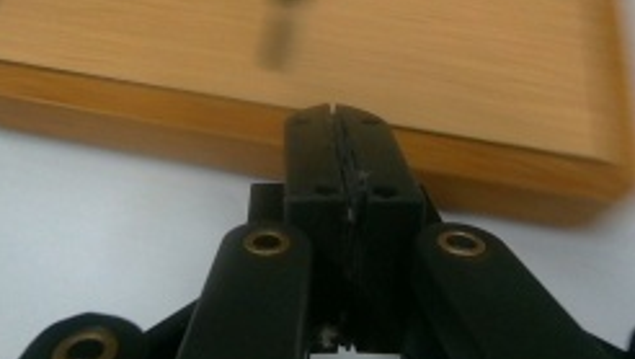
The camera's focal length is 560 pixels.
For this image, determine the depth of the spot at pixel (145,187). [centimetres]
The spot at pixel (145,187) appears at a camera distance of 14cm.
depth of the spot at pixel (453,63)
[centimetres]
From the lens, the spot at pixel (453,63) is about 14cm away.
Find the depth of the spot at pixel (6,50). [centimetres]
From where the picture was taken, the spot at pixel (6,50) is about 13cm away.
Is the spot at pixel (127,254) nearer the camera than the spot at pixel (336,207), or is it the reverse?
In this photo, of the spot at pixel (127,254) and the spot at pixel (336,207), the one closer to the camera is the spot at pixel (336,207).
